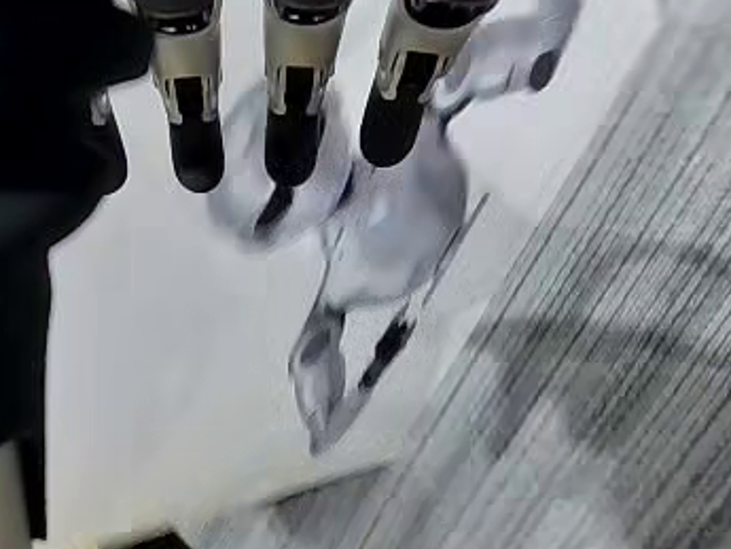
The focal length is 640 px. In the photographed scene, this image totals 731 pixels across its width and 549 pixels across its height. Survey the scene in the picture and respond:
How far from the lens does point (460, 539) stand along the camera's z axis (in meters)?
0.60

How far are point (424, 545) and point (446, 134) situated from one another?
1.350ft

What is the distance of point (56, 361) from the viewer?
21.1 centimetres

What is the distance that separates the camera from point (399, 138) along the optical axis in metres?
0.16

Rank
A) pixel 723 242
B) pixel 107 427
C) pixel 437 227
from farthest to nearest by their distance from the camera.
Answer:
pixel 723 242 → pixel 437 227 → pixel 107 427

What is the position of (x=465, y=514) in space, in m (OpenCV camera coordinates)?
(0.087, 0.216, 0.597)

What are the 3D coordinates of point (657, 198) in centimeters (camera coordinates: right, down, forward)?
(22.6, -6.0, 55.5)

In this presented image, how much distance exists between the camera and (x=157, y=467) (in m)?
0.30

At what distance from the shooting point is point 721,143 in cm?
54.1

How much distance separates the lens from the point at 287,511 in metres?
0.67

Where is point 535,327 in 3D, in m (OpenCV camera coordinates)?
(0.142, 0.046, 0.585)

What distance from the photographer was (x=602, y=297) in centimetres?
56.6

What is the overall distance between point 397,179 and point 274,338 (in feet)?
0.34

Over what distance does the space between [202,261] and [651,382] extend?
1.380ft

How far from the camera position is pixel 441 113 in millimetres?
345

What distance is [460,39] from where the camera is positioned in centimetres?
12.0

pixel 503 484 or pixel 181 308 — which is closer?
pixel 181 308

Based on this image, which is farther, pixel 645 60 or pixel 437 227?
pixel 645 60

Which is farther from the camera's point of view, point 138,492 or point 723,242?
point 723,242

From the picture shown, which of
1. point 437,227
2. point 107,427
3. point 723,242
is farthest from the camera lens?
point 723,242

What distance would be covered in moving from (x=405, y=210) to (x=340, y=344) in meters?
0.09

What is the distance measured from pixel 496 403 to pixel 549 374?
52 mm

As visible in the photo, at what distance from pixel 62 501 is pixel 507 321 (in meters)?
0.43
